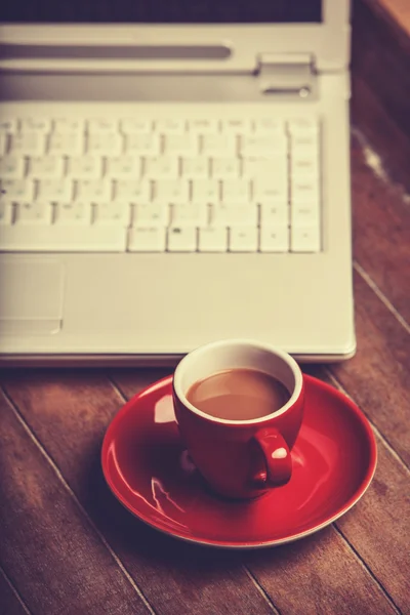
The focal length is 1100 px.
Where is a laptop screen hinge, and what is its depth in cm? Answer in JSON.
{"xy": [286, 74], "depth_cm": 61.1}
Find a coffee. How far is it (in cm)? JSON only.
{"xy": [238, 395], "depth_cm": 49.0}
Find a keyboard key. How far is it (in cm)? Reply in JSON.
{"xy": [262, 145], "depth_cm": 59.2}
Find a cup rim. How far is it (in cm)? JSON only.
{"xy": [237, 343], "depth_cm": 49.7}
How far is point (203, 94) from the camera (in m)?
0.613
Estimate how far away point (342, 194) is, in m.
0.575
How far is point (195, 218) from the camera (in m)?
0.569
